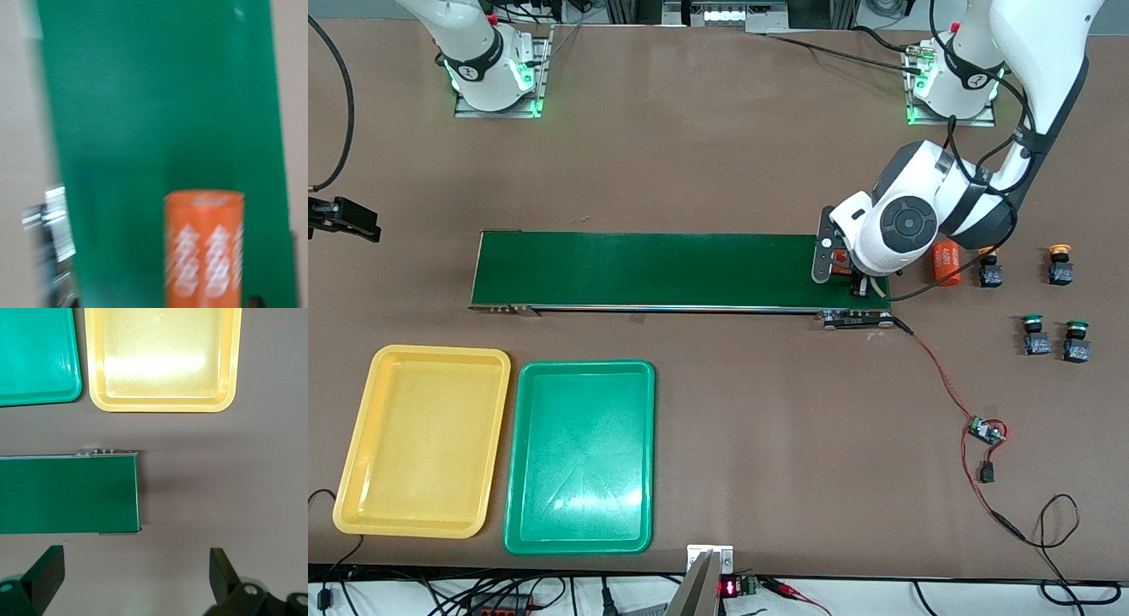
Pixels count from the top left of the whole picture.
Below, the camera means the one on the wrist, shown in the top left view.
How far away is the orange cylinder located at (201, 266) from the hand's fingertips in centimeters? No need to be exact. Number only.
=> 3
